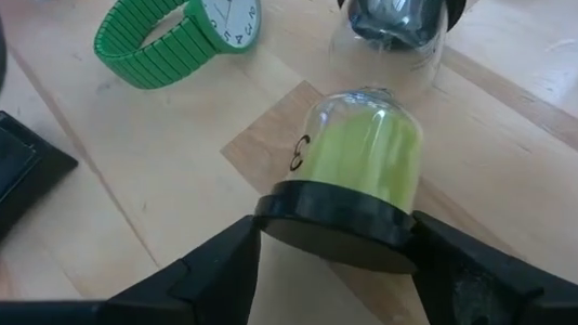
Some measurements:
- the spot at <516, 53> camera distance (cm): 13.8
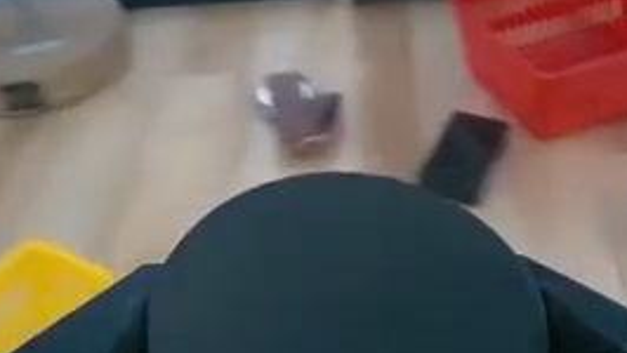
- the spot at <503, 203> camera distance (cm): 43.0
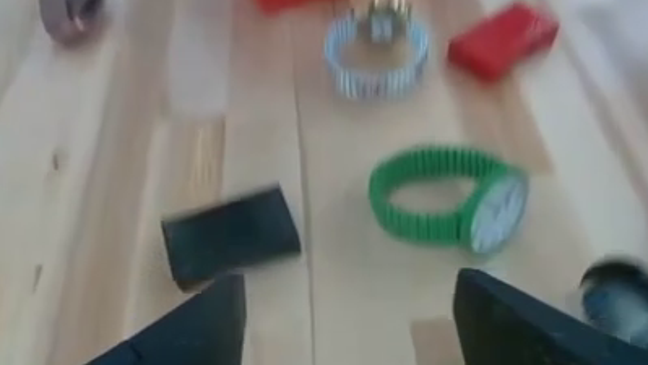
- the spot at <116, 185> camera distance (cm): 29.4
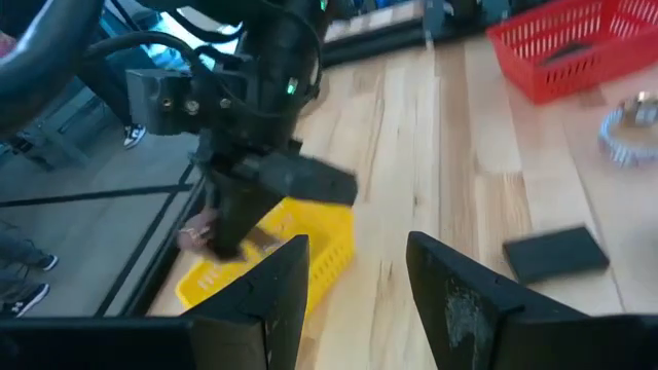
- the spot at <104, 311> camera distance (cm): 167.1
